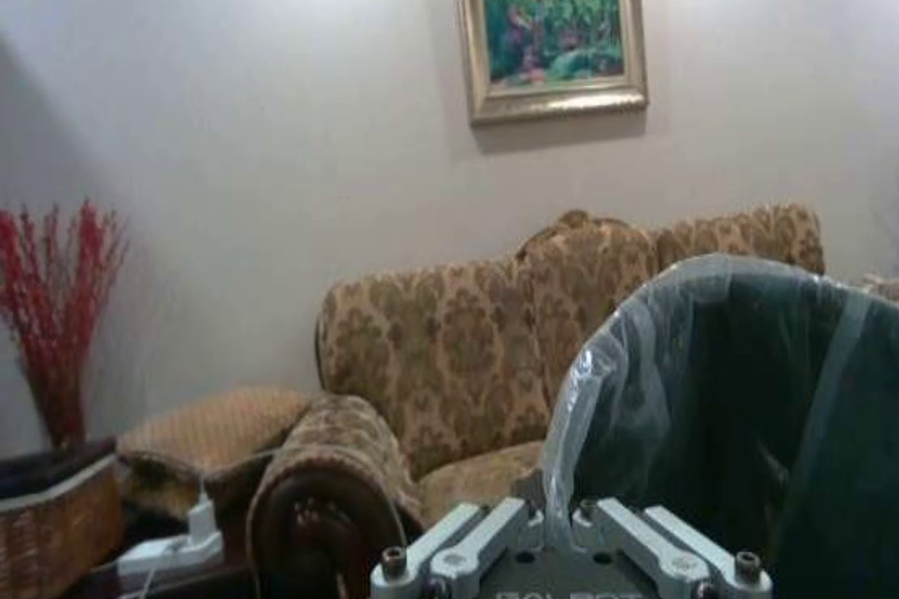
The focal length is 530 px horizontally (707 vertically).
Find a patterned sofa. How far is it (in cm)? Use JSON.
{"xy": [470, 352], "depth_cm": 182.9}
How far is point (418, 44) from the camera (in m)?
2.090
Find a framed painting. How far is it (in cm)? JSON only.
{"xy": [551, 13], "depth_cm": 221.1}
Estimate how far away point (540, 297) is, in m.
1.937
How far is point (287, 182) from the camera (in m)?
1.975
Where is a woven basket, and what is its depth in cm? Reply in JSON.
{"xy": [49, 531], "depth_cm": 113.9}
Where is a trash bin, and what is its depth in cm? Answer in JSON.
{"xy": [843, 476], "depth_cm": 29.1}
